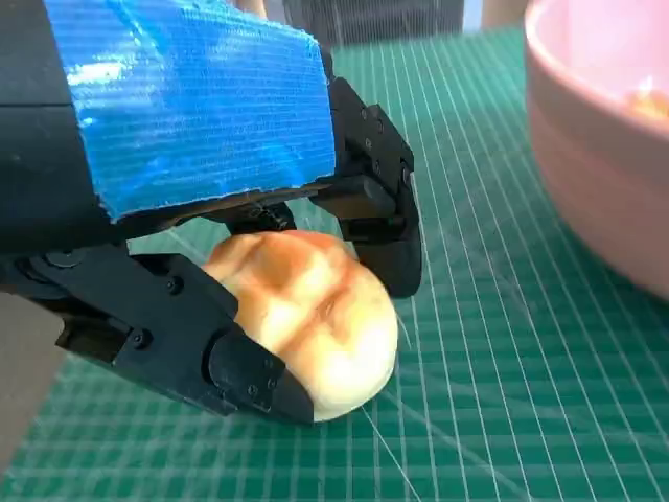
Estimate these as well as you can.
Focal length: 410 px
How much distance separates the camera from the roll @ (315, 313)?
The camera is 12.9 centimeters from the roll @ (315, 313).

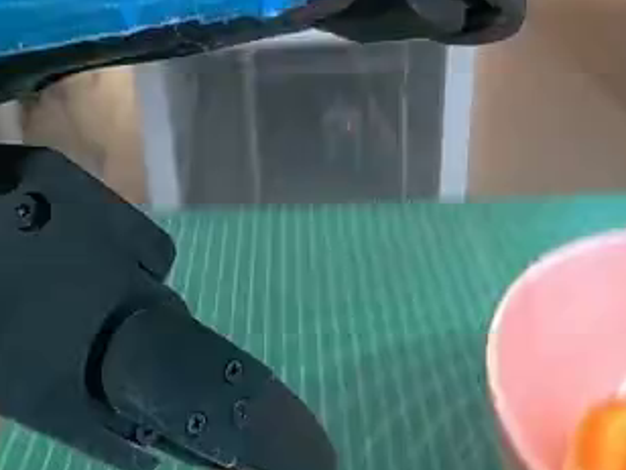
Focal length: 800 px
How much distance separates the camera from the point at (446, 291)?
The camera is 47.7 centimeters from the point at (446, 291).

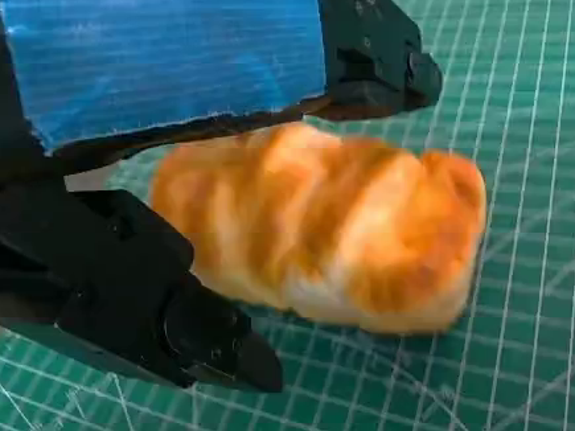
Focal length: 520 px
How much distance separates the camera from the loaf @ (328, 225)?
The camera is 14.7 centimeters from the loaf @ (328, 225).

